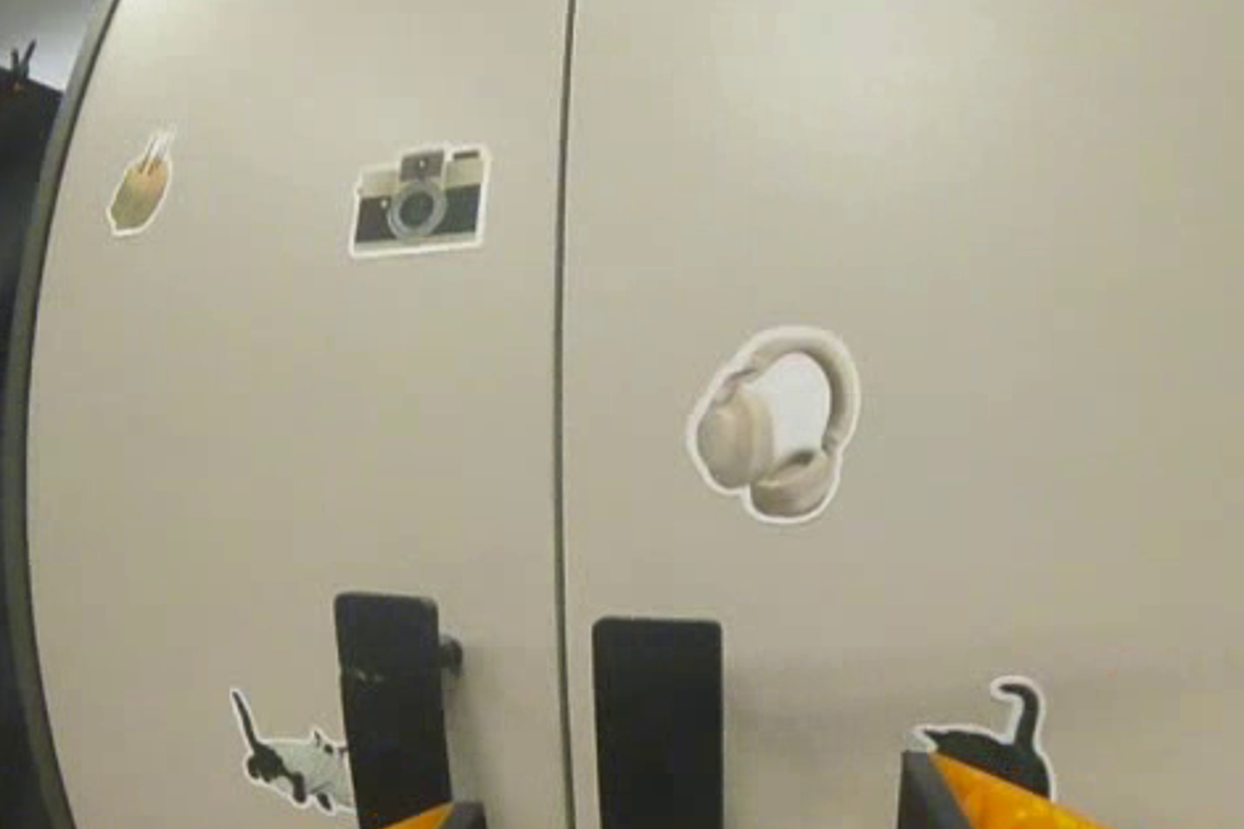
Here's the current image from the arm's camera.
To reach the cat sticker @ 291,766, the handle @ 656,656 would have to move horizontally in the image, toward the left.
From the camera's view, relative to the cat sticker @ 291,766, the headphone sticker @ 772,463 is on the right.
Looking at the image, the headphone sticker @ 772,463 is positioned relative to the cat sticker @ 291,766 in this vertical direction: up.
Vertical direction in the photo, the headphone sticker @ 772,463 to the handle: down.
